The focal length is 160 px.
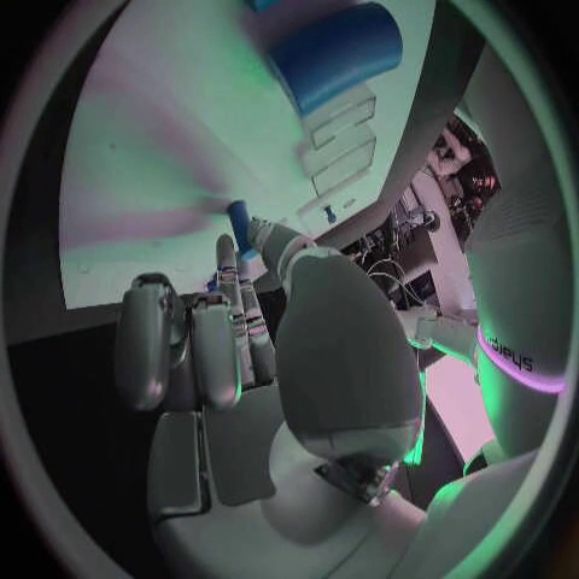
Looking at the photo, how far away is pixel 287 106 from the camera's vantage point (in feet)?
0.256

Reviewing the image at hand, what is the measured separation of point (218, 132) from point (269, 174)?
6.0 cm

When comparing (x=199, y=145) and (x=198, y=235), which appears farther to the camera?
(x=198, y=235)

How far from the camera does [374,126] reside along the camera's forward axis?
0.370ft

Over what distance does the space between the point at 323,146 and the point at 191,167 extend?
0.319ft

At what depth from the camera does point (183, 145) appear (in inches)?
2.69

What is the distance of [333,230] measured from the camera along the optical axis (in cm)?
37.8

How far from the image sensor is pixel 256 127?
0.083 m

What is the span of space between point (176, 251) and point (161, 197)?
72 millimetres

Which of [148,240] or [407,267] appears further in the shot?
[407,267]

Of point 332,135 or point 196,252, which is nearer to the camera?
point 332,135

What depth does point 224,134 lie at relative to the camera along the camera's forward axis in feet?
0.254

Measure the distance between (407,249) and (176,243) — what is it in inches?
67.36

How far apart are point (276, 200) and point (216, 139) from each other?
96 mm

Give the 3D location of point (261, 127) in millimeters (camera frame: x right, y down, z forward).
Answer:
(-16, -83, 84)

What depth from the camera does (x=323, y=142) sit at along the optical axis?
10.3cm

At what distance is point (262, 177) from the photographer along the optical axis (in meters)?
0.127

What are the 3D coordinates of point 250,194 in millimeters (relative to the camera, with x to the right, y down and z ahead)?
(-33, -70, 139)

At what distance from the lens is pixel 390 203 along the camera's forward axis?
1.285 feet

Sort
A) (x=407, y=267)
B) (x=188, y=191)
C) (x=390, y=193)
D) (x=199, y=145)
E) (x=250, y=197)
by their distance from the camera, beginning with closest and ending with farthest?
1. (x=199, y=145)
2. (x=188, y=191)
3. (x=250, y=197)
4. (x=390, y=193)
5. (x=407, y=267)

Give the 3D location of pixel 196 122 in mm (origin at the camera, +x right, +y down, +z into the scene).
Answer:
(-49, -72, 61)

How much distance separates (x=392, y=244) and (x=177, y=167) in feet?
2.783

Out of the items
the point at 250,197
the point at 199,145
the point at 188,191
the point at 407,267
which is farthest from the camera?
the point at 407,267
